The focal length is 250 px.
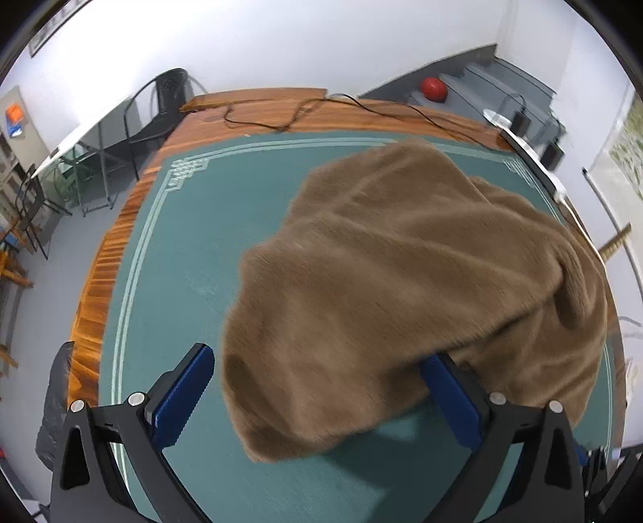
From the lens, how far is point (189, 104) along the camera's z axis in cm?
129.7

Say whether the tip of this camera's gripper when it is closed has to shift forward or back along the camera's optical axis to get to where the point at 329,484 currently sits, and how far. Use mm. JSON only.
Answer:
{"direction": "forward", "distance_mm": 24}

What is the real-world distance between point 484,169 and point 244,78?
1.790 m

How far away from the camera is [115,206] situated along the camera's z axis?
1.460m

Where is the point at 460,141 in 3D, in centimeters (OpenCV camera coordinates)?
(29.9, -27.9, 39.6)

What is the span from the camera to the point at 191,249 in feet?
0.889

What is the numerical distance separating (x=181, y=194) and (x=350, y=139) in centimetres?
28.7

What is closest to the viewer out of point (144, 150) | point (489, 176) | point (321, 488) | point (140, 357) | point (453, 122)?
point (321, 488)

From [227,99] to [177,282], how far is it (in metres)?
1.612

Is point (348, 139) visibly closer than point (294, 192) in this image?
No

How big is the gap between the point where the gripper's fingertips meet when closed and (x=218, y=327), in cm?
13.6

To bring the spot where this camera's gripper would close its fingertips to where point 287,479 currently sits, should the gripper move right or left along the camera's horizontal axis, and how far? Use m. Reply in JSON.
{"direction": "left", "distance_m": 0.025}

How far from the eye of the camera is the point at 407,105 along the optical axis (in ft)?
1.525

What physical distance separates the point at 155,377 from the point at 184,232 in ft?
0.592

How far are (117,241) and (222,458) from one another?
333 mm

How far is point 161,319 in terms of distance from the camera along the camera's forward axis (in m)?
0.228

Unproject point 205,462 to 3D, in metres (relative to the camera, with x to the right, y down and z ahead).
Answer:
(-0.101, 0.171, 0.161)

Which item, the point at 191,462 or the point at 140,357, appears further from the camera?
the point at 140,357

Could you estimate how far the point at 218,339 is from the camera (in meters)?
0.219

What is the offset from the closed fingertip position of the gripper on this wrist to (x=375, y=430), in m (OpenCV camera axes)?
(0.051, 0.098, 0.047)

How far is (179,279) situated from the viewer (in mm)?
251

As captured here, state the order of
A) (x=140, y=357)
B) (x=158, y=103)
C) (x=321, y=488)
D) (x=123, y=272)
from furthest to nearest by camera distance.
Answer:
(x=158, y=103) → (x=123, y=272) → (x=140, y=357) → (x=321, y=488)

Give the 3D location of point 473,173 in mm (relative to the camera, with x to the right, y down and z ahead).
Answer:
(272, -176, 341)

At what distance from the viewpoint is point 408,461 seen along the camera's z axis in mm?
161

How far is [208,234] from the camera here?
28.0cm

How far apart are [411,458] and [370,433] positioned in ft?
0.158
